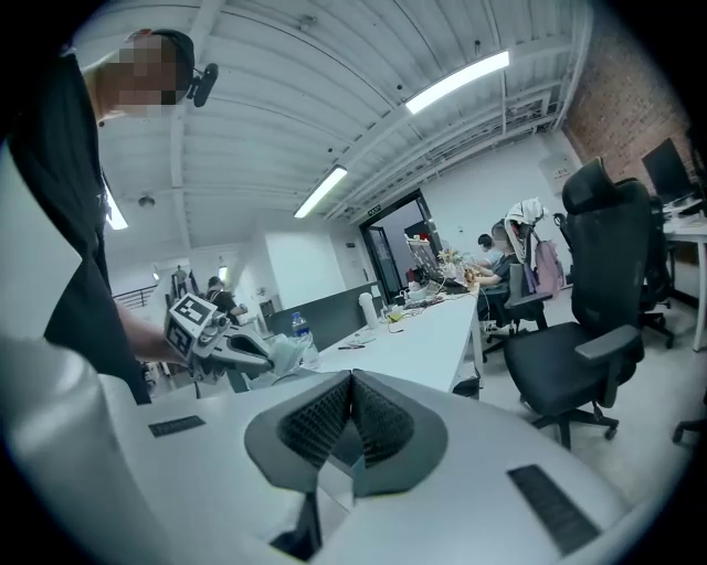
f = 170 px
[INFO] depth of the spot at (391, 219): 3.84 m.
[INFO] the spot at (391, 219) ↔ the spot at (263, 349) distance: 4.11 m.
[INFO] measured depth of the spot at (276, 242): 2.61 m.
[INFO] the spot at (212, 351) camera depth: 0.21 m.
